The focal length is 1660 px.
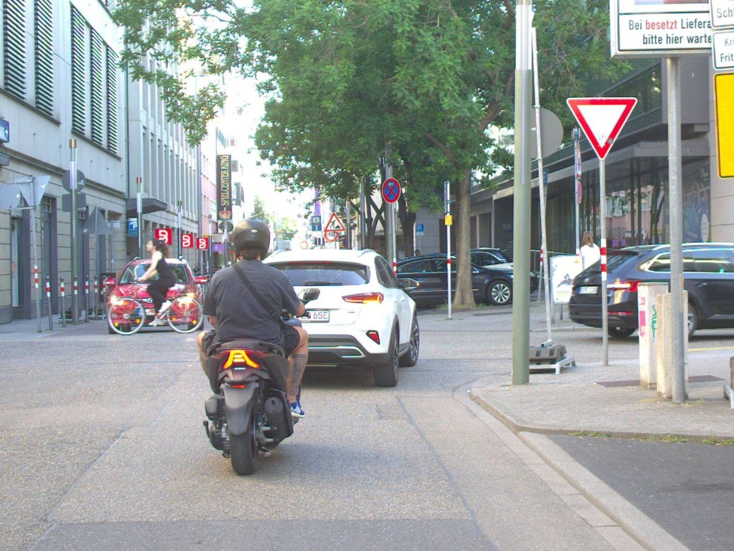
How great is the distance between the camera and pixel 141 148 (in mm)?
76112

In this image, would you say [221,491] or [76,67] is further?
[76,67]

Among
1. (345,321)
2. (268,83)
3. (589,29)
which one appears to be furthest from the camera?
(268,83)

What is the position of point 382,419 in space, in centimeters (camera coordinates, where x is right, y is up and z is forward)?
(14, -128, 1487)

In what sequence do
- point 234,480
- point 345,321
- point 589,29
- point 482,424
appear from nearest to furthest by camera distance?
point 234,480
point 482,424
point 345,321
point 589,29

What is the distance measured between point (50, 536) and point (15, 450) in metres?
3.62

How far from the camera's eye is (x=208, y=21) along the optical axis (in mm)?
40773

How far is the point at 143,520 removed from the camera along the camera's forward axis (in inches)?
372

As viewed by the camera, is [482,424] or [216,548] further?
[482,424]

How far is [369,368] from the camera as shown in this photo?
17702 mm

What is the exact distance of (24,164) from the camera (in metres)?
41.1

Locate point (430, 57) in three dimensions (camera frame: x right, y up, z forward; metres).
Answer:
(1.27, 4.33, 33.22)

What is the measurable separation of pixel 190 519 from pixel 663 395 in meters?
7.73

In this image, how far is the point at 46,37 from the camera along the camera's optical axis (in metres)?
45.3

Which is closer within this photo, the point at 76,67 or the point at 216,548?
the point at 216,548

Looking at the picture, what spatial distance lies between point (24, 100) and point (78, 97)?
942 cm

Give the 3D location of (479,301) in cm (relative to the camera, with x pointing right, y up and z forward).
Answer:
(271, -62, 3991)

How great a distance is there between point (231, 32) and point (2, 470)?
3064 cm

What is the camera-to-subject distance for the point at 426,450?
12577mm

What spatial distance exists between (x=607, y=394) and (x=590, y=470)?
16.7ft

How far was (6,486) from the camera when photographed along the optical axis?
10.7 m

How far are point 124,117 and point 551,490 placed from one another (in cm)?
5504

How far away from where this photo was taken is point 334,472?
11.2m
